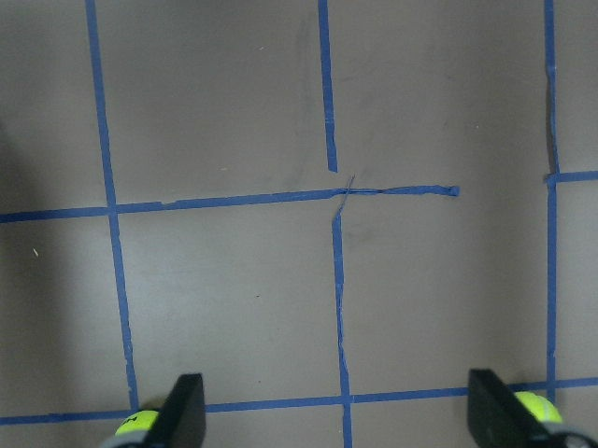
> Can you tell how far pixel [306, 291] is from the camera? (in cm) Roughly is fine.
49
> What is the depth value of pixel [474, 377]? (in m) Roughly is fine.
0.14
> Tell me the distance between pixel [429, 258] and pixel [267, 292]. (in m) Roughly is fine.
0.19
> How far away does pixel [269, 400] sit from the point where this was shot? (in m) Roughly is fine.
0.50
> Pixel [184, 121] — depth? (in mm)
468
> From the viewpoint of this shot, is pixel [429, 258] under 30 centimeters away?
No.
